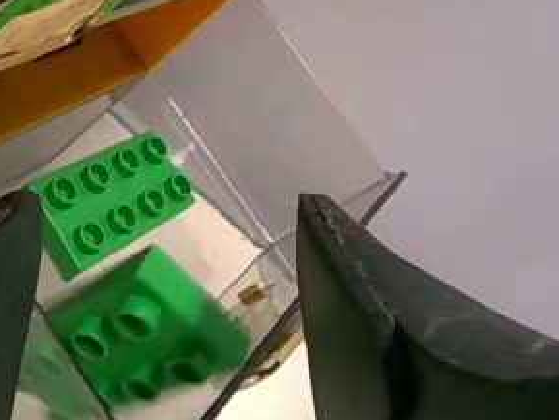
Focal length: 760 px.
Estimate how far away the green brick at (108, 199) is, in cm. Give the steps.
Real span ≈ 3.1 cm
Edge pixels: (85, 158), (132, 241)
Apparent span = √((132 - 85)² + (241 - 158)²) = 95 px
Distance = focal length · real span / apparent span = 760 · 3.1 / 95 = 24.8 cm
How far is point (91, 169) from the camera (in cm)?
25.0
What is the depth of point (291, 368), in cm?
40.4
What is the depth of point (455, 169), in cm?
44.1
